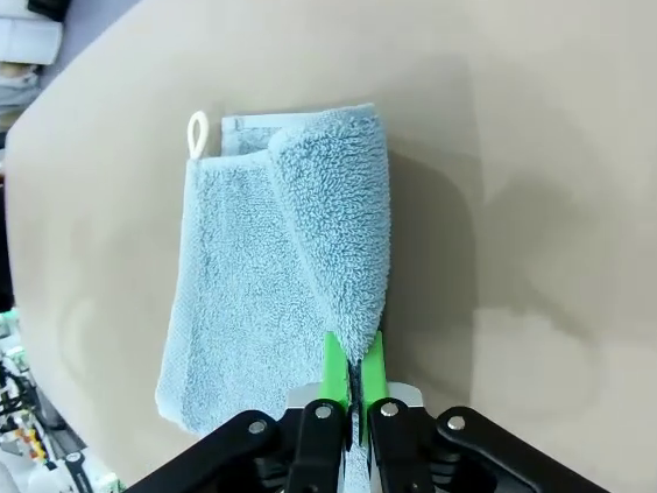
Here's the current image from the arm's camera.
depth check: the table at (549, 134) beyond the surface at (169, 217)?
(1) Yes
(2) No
2
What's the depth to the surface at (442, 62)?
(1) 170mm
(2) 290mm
1
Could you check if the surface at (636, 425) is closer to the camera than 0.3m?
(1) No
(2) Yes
2
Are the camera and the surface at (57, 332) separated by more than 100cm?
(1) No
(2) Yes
1
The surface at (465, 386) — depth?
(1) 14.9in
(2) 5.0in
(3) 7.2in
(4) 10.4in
3
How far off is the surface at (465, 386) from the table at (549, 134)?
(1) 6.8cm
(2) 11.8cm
2
